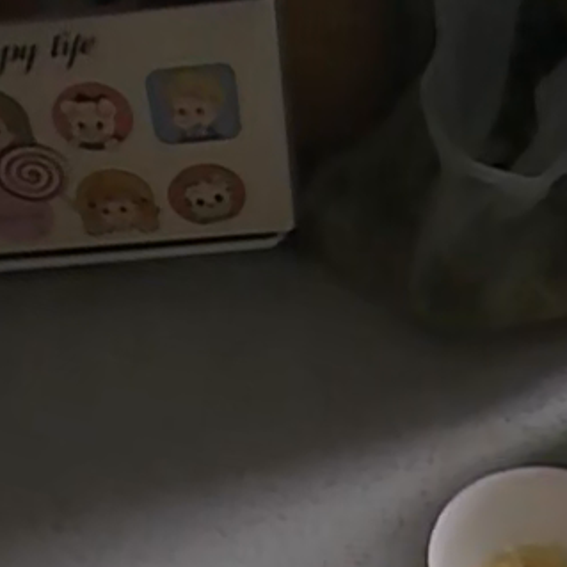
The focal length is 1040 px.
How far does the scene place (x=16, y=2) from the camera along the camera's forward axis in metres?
0.68

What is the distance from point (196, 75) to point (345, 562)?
1.085 ft

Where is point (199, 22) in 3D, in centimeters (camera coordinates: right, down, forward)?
(-5.4, -16.9, 66.6)

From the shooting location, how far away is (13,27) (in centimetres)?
66.6

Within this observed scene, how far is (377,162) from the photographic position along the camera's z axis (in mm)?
785

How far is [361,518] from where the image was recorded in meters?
0.66

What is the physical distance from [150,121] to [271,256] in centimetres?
16.7

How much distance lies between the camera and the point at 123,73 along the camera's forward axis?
0.68 m

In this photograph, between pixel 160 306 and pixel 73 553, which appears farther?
pixel 160 306

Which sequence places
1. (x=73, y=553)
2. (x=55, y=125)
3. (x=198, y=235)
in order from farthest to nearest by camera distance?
(x=198, y=235) → (x=55, y=125) → (x=73, y=553)

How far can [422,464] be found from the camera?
68.2 cm

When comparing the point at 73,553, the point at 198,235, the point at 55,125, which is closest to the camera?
the point at 73,553

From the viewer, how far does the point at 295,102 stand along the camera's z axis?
0.84 metres

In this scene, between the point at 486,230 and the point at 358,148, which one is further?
the point at 358,148

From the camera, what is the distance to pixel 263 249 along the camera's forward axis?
2.730ft

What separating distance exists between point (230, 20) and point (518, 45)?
0.888ft

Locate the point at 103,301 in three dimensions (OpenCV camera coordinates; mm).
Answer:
(-145, 14, 834)

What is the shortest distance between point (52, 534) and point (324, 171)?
366 millimetres

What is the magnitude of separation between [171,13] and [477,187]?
22.4 cm

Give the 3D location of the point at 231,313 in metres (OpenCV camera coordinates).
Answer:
(-0.040, 0.023, 0.808)

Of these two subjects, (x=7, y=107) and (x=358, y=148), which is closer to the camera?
(x=7, y=107)

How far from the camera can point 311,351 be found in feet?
2.56

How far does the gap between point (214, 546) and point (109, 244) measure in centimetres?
27.0
